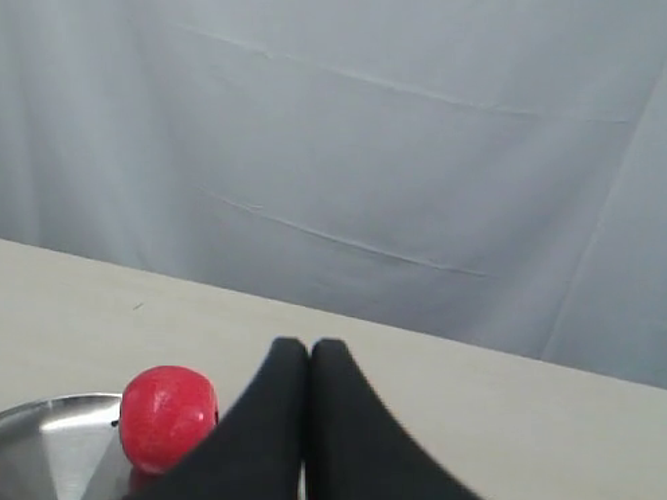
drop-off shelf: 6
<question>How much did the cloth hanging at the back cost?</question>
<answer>I can't tell from the photo what the cloth cost.</answer>
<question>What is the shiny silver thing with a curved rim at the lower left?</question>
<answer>It looks like a round metal dish, such as a plate, pan or bowl.</answer>
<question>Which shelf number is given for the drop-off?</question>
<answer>Shelf 6.</answer>
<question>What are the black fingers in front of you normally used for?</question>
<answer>They are normally used for gripping and picking up objects.</answer>
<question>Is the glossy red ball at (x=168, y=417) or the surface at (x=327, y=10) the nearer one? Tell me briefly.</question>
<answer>That would be the glossy red ball at (x=168, y=417).</answer>
